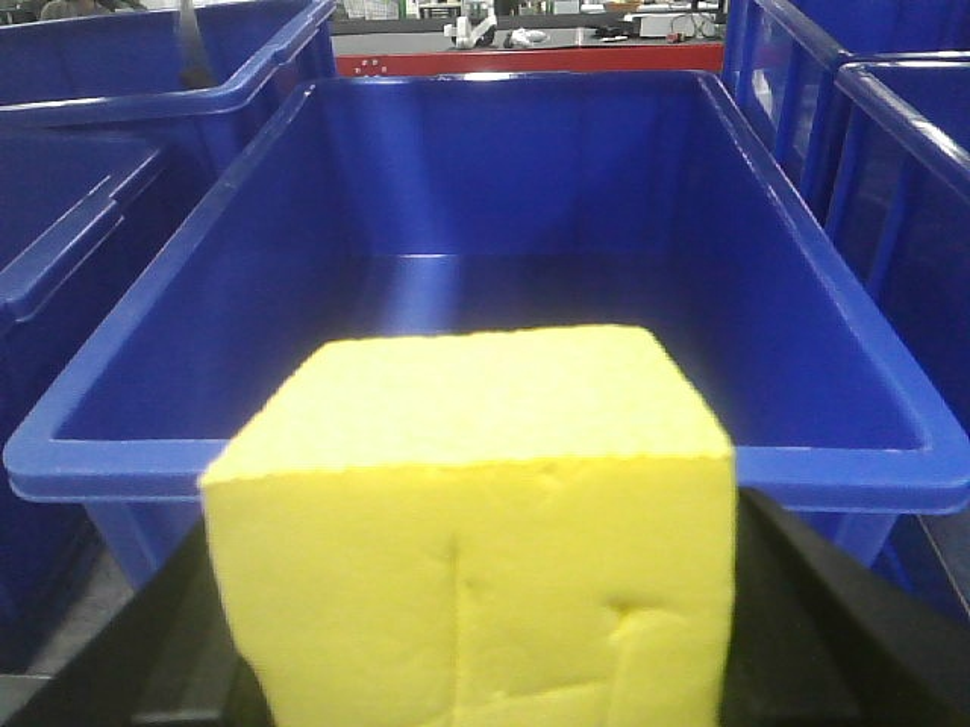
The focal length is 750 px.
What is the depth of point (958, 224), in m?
0.494
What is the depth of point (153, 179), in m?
0.536
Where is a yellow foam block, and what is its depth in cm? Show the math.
Position in the image: (472, 517)
Opposite edges: (206, 526), (735, 526)
Size in pixels = 735 - 206 = 529 px
Physical size ≈ 5.3 cm
Depth = focal length · physical size / size in pixels = 750 · 5.3 / 529 = 7.5 cm
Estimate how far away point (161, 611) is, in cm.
7.8
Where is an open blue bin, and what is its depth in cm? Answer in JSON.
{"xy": [849, 474], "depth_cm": 26.6}
